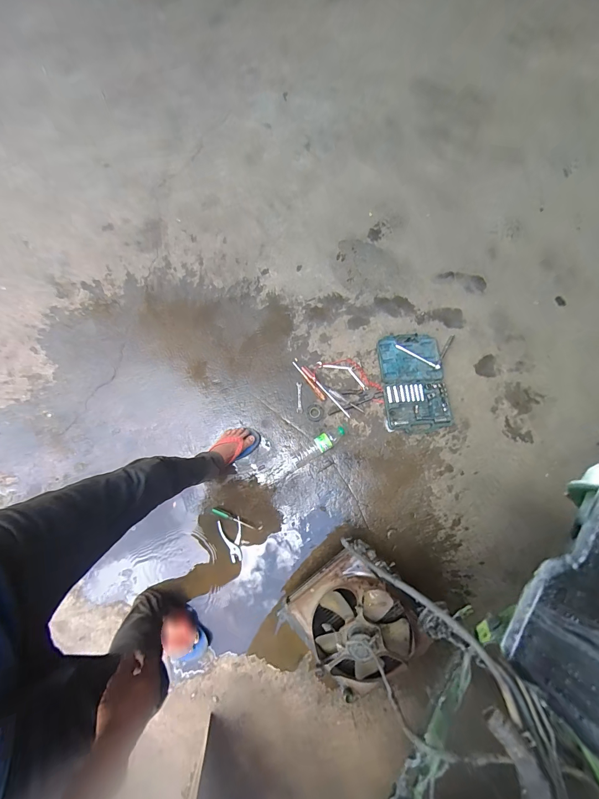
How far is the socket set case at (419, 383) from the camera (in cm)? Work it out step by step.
Opposite edges: (406, 334), (419, 430)
Real size across the line of sight: about 36.6 cm
Size in the image = sqrt((419 - 406)^2 + (430 - 334)^2) = 97 px
Focal length: about 320 px
Distance from the camera = focal length * real size / size in the image = 320 * 36.6 / 97 = 120.7 cm
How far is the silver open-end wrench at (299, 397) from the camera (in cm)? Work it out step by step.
Opposite edges: (298, 382), (300, 413)
Real size across the line of sight: about 12.2 cm
Size in the image = sqrt((300 - 298)^2 + (413 - 382)^2) = 31 px
Distance from the camera = focal length * real size / size in the image = 320 * 12.2 / 31 = 125.9 cm
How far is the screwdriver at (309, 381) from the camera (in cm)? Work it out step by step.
Opposite edges: (295, 360), (325, 400)
Real size across the line of sight: about 18.8 cm
Size in the image = sqrt((325 - 295)^2 + (400 - 360)^2) = 50 px
Distance from the camera = focal length * real size / size in the image = 320 * 18.8 / 50 = 120.3 cm
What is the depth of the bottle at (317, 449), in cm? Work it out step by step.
Opposite edges: (295, 463), (344, 428)
Real size across the line of sight: about 22.1 cm
Size in the image = sqrt((344 - 295)^2 + (463 - 428)^2) = 60 px
Distance from the camera = focal length * real size / size in the image = 320 * 22.1 / 60 = 117.9 cm
